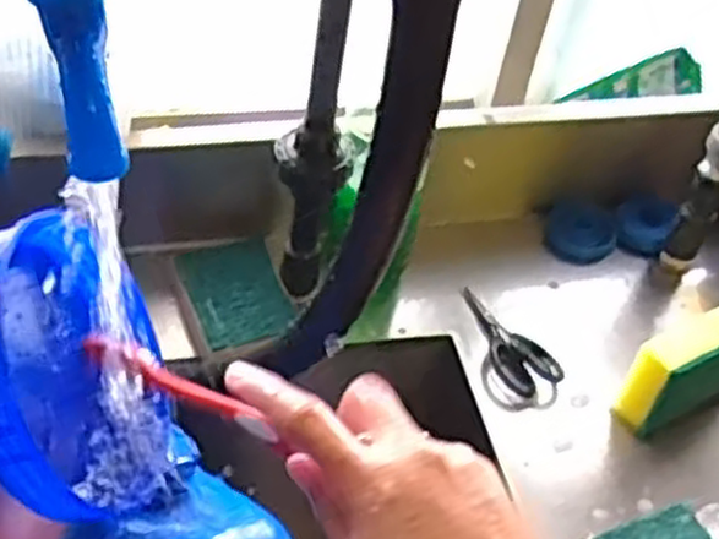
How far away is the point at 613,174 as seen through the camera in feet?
2.69

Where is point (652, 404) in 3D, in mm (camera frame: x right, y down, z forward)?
(192, 90, 652)

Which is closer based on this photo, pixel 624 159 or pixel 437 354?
pixel 437 354

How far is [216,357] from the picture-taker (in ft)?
2.15

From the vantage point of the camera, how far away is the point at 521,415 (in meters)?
0.68

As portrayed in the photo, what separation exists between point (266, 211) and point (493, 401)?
0.819 ft

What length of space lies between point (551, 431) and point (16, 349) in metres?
0.42

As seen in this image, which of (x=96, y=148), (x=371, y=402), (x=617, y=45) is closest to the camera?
(x=96, y=148)

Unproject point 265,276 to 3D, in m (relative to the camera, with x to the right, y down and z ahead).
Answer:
(-0.069, 0.005, 0.695)

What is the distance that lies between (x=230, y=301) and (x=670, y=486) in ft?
1.06

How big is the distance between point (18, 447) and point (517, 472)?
392 millimetres

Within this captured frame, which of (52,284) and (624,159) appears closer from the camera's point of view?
(52,284)

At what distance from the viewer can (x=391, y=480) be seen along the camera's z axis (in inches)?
14.56

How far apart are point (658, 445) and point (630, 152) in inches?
9.69

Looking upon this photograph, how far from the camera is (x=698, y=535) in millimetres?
587

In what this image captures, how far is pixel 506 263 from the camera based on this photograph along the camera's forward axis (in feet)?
2.65

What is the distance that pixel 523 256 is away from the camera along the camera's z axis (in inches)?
31.81

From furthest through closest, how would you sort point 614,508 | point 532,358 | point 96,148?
point 532,358 → point 614,508 → point 96,148

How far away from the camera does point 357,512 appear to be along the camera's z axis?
0.37m

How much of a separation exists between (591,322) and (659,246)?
0.11 meters

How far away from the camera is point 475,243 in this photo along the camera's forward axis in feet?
2.69

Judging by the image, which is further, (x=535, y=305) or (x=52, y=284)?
(x=535, y=305)

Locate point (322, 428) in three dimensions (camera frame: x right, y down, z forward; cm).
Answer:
(-1.5, 6.4, 38.0)
